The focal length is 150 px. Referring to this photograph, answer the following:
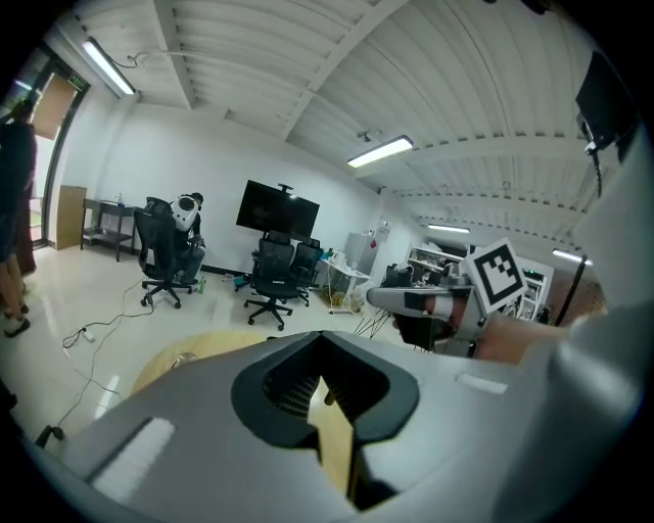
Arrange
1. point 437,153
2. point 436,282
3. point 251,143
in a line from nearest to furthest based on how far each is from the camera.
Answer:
1. point 437,153
2. point 251,143
3. point 436,282

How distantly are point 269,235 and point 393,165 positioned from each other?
230.7cm

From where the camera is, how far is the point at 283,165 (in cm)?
255.7

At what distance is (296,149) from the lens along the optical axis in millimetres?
2583

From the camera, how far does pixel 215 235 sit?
229.9 centimetres

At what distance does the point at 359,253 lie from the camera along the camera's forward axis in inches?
123.88

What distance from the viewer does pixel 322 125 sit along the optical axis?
197.0cm

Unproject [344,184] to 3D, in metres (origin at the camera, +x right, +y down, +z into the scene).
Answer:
(0.434, -1.693, 3.195)

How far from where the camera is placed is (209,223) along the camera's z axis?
7.265 feet

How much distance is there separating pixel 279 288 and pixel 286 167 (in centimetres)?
225.8

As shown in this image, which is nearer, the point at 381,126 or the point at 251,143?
the point at 381,126

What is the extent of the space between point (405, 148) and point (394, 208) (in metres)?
2.516

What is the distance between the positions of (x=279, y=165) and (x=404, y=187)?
2773 mm

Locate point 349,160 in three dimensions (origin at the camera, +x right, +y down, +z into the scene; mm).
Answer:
(400, -1619, 2226)

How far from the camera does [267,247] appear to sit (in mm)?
1976

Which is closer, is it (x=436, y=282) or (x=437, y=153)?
(x=437, y=153)

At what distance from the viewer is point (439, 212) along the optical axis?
142.47 inches

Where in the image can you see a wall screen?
(276,211)
